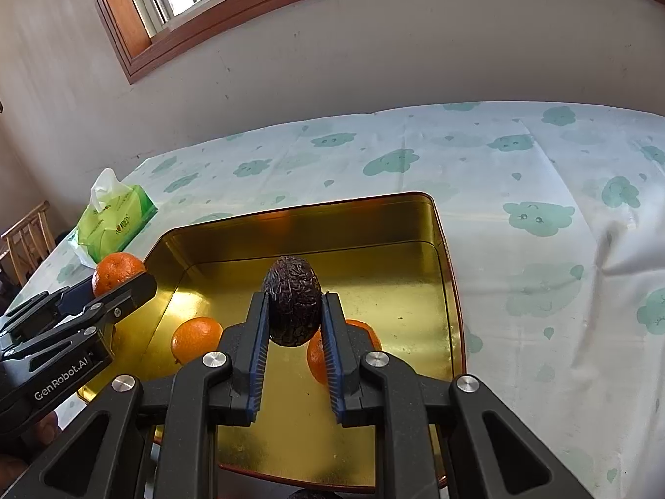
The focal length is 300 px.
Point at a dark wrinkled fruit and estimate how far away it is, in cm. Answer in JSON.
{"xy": [293, 288], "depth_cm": 11.5}
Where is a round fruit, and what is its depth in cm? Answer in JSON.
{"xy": [115, 268], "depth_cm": 17.4}
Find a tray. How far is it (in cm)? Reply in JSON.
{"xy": [377, 250], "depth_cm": 23.3}
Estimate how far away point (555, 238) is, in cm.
17.1
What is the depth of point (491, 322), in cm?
15.4
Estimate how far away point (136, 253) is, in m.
0.367
